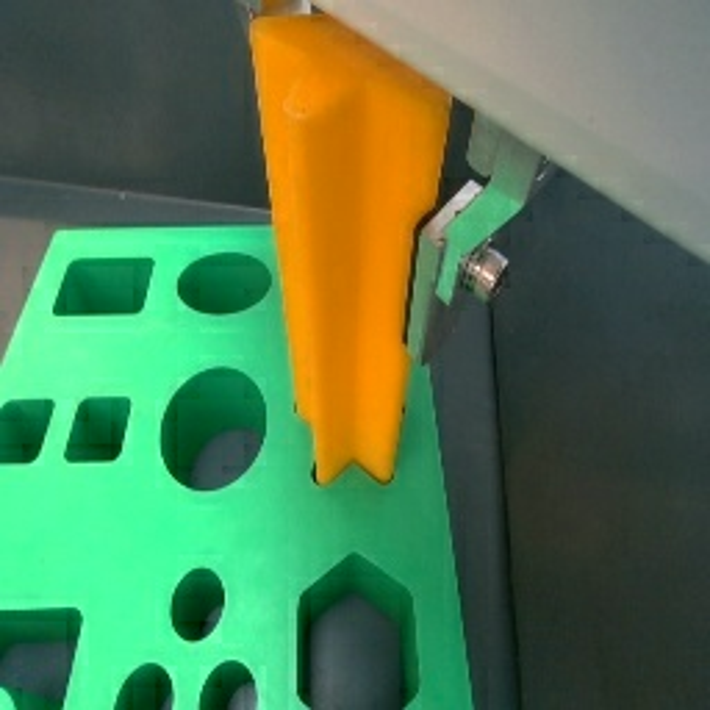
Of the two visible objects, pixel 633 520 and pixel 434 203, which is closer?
pixel 434 203

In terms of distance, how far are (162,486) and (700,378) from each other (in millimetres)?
250

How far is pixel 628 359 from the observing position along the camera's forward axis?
223 mm

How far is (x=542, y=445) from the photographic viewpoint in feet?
0.799

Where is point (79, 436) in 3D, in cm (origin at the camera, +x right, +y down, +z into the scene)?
(-13.6, 3.1, 21.8)

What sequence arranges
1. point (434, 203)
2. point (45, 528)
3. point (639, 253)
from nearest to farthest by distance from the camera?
point (434, 203) → point (45, 528) → point (639, 253)

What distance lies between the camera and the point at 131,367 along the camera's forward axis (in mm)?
229

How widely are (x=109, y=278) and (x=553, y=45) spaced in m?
0.275

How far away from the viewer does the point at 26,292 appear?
0.316 m

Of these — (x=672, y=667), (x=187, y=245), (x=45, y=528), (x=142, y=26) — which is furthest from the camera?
(x=142, y=26)

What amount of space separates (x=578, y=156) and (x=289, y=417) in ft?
0.555

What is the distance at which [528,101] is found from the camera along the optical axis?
0.071 meters

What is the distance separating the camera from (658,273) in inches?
8.93

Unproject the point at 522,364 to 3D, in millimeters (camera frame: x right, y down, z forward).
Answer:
(112, 5, 275)

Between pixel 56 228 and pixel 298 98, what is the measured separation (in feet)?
1.100

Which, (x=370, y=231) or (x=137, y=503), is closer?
(x=370, y=231)

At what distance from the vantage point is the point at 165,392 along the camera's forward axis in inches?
8.79

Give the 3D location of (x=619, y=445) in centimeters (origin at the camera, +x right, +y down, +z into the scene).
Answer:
(13.4, 3.3, 21.1)

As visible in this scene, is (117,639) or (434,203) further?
(117,639)

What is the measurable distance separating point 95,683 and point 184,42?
0.955 ft

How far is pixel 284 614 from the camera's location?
0.581 feet

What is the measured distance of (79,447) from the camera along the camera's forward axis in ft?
0.715

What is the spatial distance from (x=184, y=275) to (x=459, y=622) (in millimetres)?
208
